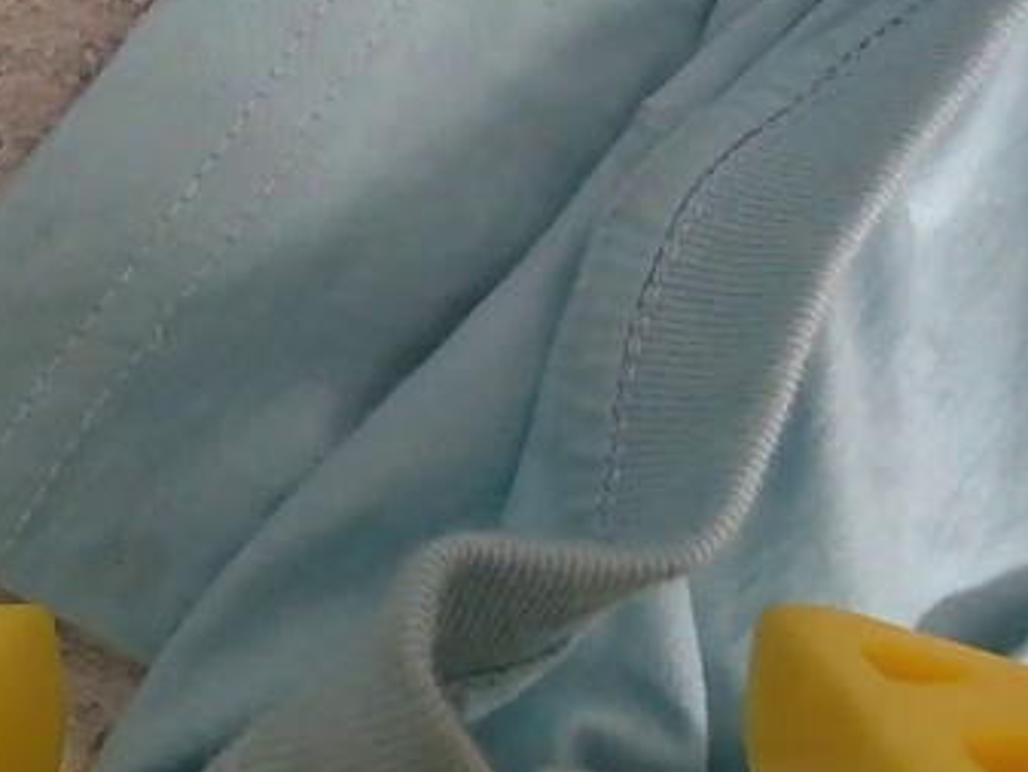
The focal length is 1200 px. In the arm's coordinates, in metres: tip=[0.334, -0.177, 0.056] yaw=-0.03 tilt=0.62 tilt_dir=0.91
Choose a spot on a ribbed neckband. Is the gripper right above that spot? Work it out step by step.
Ribbed neckband: at (739, 257)
Spot straight below the gripper: (403, 675)
Offset right in the picture ≈ 0.038 m
Offset up in the picture ≈ 0.032 m
Picture right, in the arm's axes = (cos(yaw), sin(yaw)) = (cos(-0.03), sin(-0.03)) = (1.000, -0.030)
Picture up, in the arm's axes = (-sin(yaw), cos(yaw)) = (0.030, 1.000)
Move = offset right × picture right + offset up × picture up = 0.038 × (1.000, -0.030) + 0.032 × (0.030, 1.000) = (0.039, 0.031) m
Target = tip + move = (0.334, -0.177) + (0.039, 0.031) = (0.373, -0.146) m
Length of the move = √(0.039² + 0.031²) = 0.050 m
Lined up (within 0.02 m)? 0.050 ≥ 0.02, so no
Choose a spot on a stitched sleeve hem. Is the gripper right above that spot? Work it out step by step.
Stitched sleeve hem: at (285, 227)
Spot straight below the gripper: (403, 675)
Offset right in the picture ≈ 0.002 m
Offset up in the picture ≈ 0.036 m
Picture right, in the arm's axes = (cos(yaw), sin(yaw)) = (cos(-0.03), sin(-0.03)) = (1.000, -0.030)
Picture up, in the arm's axes = (-sin(yaw), cos(yaw)) = (0.030, 1.000)
Move = offset right × picture right + offset up × picture up = 0.002 × (1.000, -0.030) + 0.036 × (0.030, 1.000) = (0.003, 0.036) m
Target = tip + move = (0.334, -0.177) + (0.003, 0.036) = (0.337, -0.141) m
Length of the move = √(0.003² + 0.036²) = 0.036 m
Lined up (within 0.02 m)? 0.036 ≥ 0.02, so no
